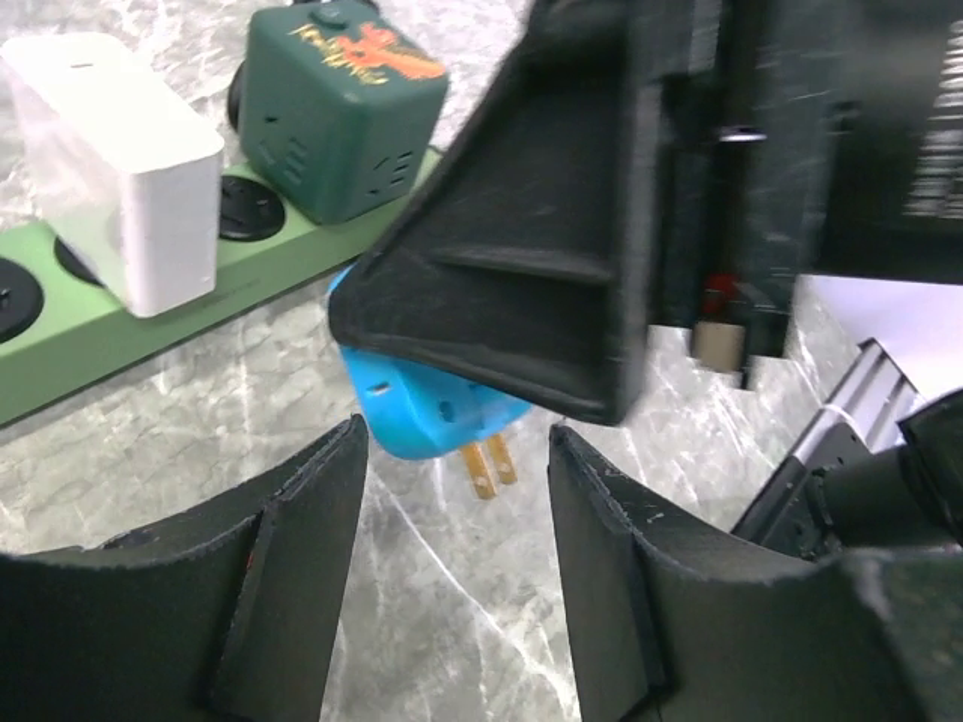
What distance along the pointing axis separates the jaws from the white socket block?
1.8in

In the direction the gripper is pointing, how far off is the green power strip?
1.4in

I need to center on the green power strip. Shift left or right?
Left

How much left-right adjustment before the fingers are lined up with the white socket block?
Left: 3.2in

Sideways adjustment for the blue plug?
Left: 0.3in

